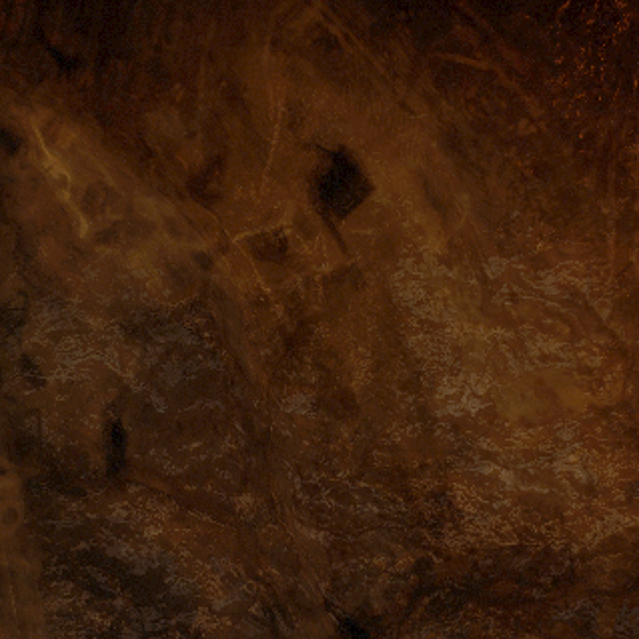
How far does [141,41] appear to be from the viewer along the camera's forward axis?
1.96 metres

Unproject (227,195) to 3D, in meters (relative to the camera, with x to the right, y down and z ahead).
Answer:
(-0.32, -0.44, 2.26)

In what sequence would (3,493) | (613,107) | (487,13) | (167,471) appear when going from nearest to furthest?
(487,13)
(613,107)
(3,493)
(167,471)

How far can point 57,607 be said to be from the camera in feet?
10.9

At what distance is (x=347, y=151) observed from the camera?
7.86 ft

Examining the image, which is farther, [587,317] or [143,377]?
[143,377]

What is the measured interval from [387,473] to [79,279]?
1838 mm

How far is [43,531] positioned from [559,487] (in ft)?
8.27

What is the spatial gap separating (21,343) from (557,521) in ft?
8.64

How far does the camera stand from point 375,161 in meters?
2.43

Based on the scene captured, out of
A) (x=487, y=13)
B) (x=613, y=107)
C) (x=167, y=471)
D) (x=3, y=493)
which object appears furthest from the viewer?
(x=167, y=471)

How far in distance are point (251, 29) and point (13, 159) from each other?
4.37 feet

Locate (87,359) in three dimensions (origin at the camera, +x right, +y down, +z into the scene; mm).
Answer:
(-1160, 201, 3194)

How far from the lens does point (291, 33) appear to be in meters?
2.20

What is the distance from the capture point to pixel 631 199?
2.18 meters

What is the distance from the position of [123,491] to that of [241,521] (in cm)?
66

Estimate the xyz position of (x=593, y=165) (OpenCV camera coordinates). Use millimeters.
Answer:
(899, -505, 2112)

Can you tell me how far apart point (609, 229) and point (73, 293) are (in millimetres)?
2485

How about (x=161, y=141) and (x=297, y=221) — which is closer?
(x=161, y=141)

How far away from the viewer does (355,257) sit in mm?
2494

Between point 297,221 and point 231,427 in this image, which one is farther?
point 231,427

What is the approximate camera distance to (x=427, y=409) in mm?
2482

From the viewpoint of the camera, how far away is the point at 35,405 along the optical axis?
3.18 m
